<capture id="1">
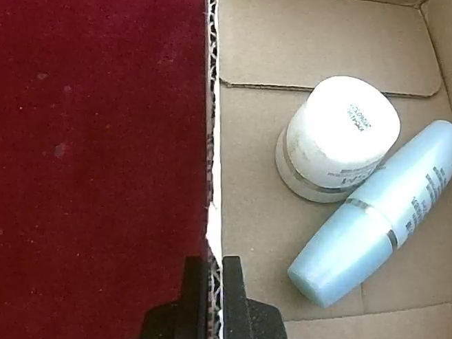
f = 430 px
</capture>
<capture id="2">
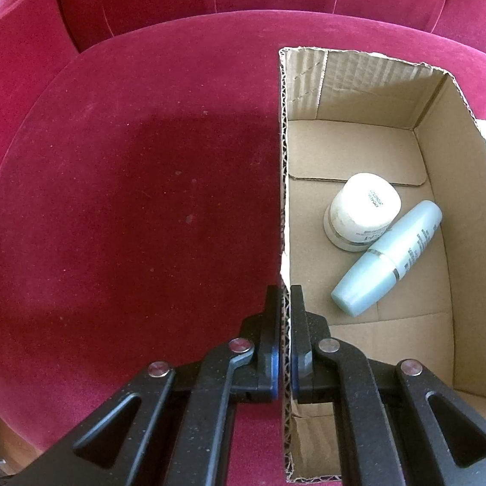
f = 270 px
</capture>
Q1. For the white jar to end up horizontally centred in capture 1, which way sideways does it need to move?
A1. Left

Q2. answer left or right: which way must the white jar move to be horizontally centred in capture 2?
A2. Left

